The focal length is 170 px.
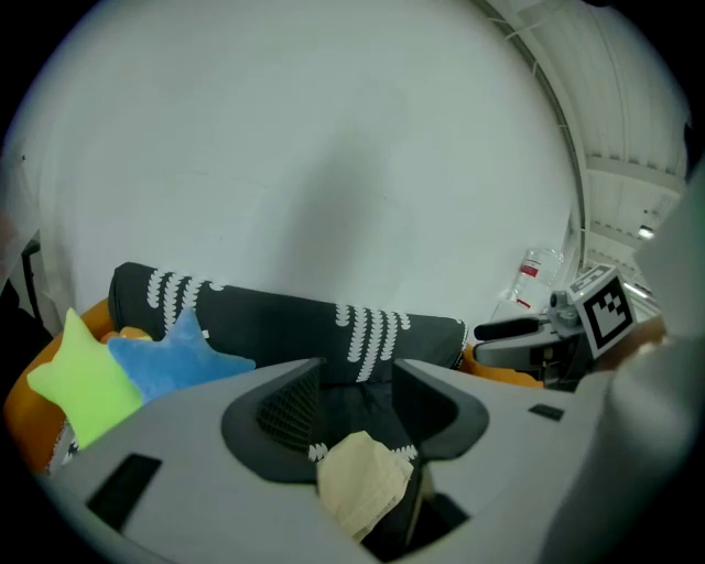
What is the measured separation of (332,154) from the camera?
0.380 metres

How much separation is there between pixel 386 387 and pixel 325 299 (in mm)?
419

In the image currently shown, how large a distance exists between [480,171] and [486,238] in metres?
0.320

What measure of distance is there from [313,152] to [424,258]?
1.658ft

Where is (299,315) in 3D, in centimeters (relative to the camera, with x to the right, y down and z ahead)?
(-16.1, 10.1, 46.1)

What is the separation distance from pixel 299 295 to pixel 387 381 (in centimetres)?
48.0

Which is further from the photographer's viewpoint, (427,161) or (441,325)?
(441,325)

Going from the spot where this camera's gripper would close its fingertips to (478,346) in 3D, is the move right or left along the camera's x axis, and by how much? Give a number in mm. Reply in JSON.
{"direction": "right", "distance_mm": 132}

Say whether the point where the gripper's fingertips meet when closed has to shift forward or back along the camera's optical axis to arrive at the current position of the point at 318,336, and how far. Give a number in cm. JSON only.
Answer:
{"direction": "forward", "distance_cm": 37.3}

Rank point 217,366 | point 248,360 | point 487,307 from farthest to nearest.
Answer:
1. point 487,307
2. point 248,360
3. point 217,366

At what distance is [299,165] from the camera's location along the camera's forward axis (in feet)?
1.203

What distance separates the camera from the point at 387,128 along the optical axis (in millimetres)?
388

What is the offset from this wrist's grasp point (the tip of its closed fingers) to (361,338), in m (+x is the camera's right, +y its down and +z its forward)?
(0.016, 0.141, 0.426)

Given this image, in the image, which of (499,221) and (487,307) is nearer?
(499,221)

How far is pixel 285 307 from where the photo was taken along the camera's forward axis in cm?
44.9

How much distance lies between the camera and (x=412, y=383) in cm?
7.2

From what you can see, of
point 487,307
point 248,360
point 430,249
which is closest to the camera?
point 248,360

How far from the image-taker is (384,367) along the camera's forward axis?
1.914 feet

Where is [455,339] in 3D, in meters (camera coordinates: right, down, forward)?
(0.509, 0.300, 0.740)

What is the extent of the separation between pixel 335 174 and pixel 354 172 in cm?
5.4

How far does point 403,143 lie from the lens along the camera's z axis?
420 mm

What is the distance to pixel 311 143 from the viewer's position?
353 millimetres

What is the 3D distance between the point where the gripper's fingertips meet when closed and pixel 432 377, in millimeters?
53

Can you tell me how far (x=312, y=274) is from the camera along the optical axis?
485mm

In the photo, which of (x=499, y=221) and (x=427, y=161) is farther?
(x=499, y=221)

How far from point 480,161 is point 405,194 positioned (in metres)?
0.452

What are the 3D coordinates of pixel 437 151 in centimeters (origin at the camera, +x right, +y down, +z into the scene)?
(29.0, -45.3, 45.8)
